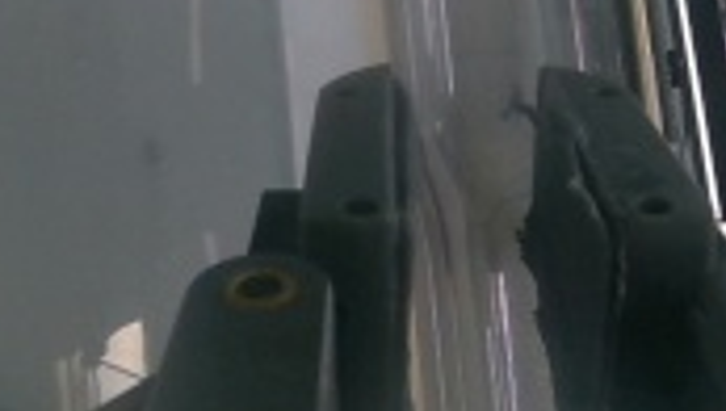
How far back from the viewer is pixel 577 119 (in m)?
0.089

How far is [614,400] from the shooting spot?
3.18 inches

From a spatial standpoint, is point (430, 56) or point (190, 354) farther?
point (430, 56)

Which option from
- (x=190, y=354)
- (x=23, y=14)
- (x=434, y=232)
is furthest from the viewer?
(x=23, y=14)

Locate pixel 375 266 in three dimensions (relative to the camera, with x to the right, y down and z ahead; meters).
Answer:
(0.001, 0.005, 0.077)

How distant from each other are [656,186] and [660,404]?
0.062ft

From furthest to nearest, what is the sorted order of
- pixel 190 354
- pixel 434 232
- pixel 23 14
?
pixel 23 14
pixel 434 232
pixel 190 354

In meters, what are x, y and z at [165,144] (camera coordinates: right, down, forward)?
(-0.049, -0.016, 0.230)

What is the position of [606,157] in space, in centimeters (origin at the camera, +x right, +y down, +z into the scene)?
(2.2, -0.4, 8.3)

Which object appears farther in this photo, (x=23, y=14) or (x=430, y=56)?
(x=23, y=14)

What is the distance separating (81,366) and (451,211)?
0.125 meters

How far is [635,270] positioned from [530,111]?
0.027m

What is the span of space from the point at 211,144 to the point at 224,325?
0.617 ft

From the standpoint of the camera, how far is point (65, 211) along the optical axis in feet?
0.634

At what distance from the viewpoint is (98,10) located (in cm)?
20.8

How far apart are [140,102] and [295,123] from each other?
3.41 inches

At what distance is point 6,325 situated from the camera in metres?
0.176

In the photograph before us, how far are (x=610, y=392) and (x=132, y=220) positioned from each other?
0.154m

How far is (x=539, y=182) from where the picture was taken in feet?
0.297

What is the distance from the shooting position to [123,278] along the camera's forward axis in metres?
0.211

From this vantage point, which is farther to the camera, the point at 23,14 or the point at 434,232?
the point at 23,14

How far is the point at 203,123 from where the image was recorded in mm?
248

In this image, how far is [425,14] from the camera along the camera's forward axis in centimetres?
9.4
